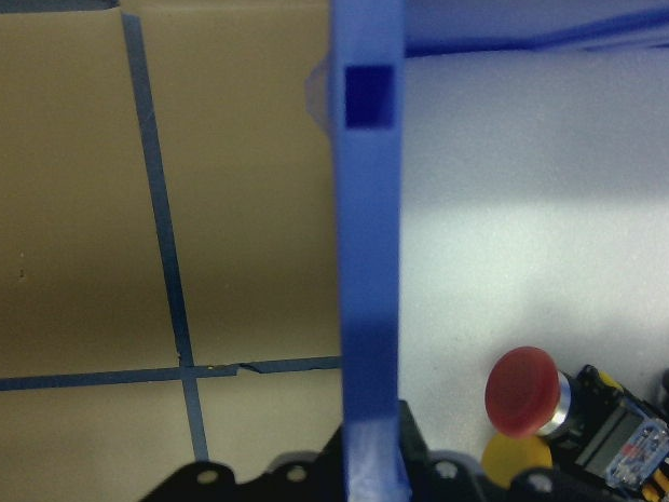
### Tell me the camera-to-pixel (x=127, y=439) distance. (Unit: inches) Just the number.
14.6

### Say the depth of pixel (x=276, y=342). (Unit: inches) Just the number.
13.8

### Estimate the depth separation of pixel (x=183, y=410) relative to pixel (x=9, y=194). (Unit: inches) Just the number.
2.2

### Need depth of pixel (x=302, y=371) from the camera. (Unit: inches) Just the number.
14.2

